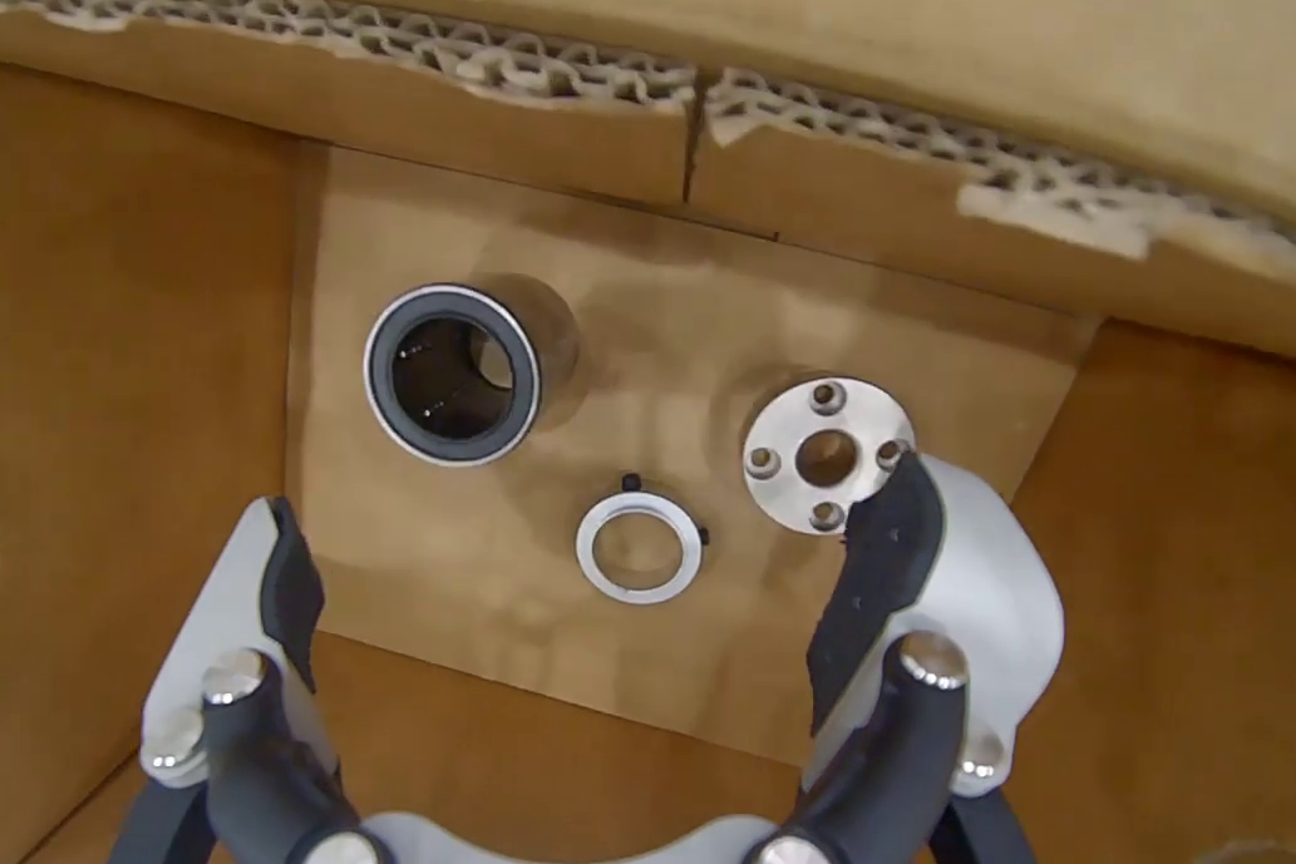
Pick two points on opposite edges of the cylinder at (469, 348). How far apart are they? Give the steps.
Actual span ≈ 4.9 cm
Edge pixels: (462, 284), (483, 463)
Apparent span = sqrt((483 - 462)^2 + (463 - 284)^2) = 180 px
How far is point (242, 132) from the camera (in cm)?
18.5
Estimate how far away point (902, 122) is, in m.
0.061
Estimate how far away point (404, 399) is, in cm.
17.2
